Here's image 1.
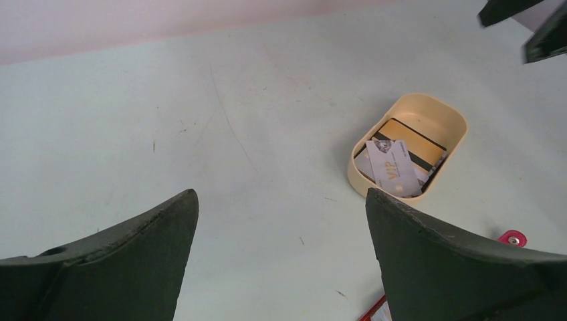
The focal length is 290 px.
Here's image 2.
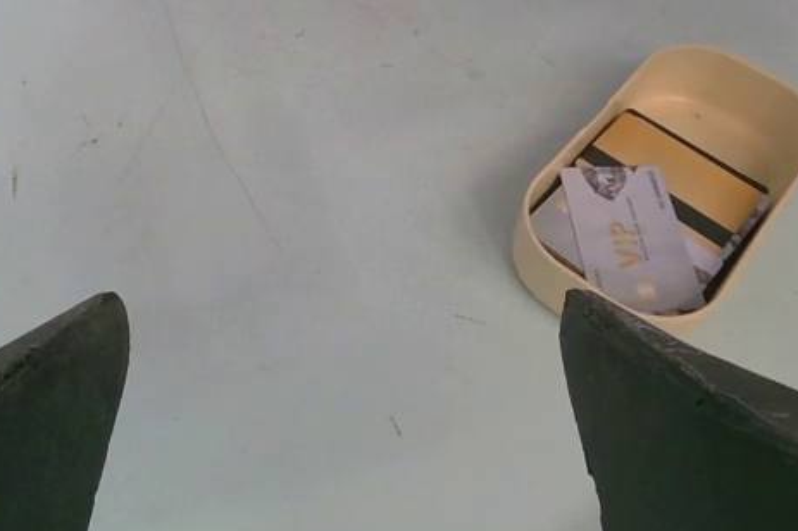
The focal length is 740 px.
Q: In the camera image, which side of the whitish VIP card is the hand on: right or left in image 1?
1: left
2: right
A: 1
